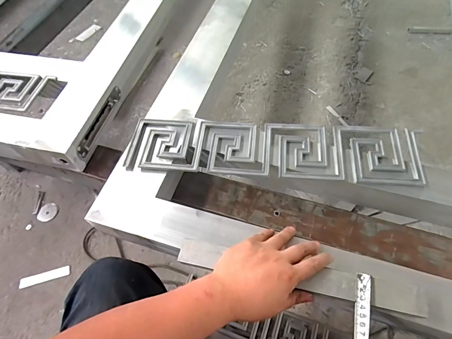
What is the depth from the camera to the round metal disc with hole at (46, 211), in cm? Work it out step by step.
Opposite edges: (38, 212), (58, 212)
True span across the line of sight ~ 7.3 cm
Span in pixels = 58 - 38 = 20 px
Focal length ~ 290 px
Depth = focal length * true span / span in pixels = 290 * 7.3 / 20 = 105.8 cm
